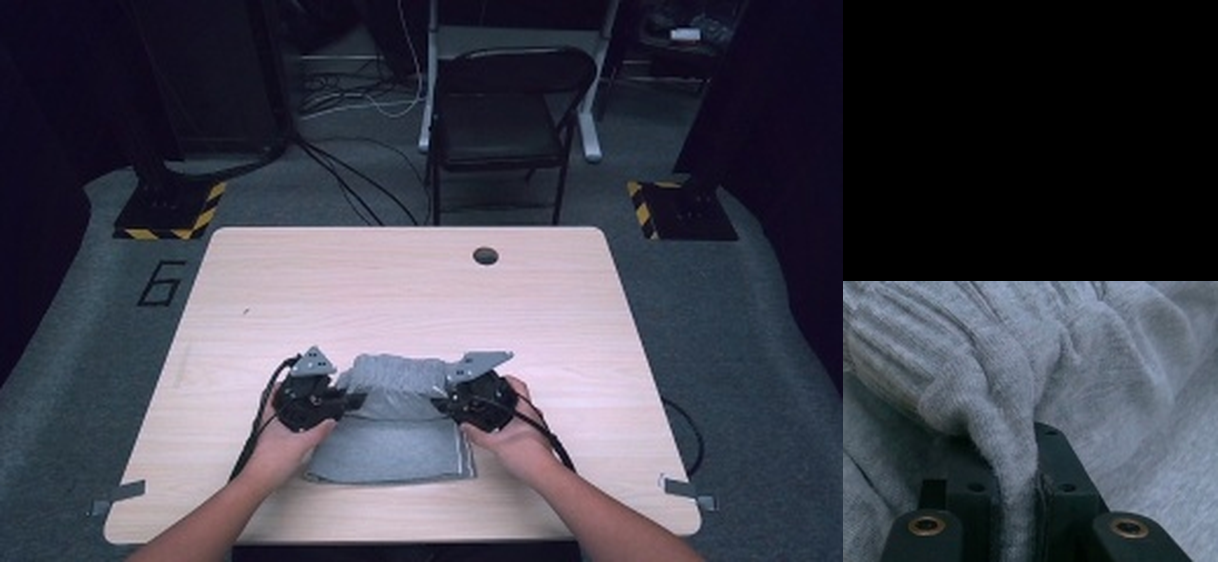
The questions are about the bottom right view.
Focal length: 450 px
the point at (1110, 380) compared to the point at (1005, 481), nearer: The point at (1005, 481)
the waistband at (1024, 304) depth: 10 centimetres
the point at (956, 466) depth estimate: 8 centimetres
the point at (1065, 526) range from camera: 8 centimetres
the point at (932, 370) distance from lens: 9 centimetres
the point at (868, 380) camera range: 9 centimetres
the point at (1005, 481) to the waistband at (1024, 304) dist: 4 centimetres
